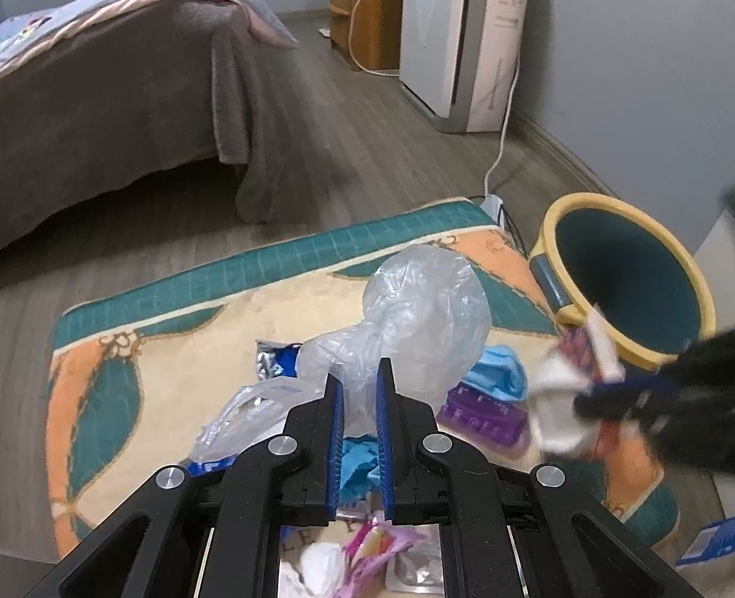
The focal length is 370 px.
the purple packet near (482, 415) depth - 24.2cm
the patterned rug near (136, 343) distance from the spot at pixel (663, 197) - 95.8cm
pixel of the pink wrapper - (357, 576)
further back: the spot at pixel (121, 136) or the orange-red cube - not in view
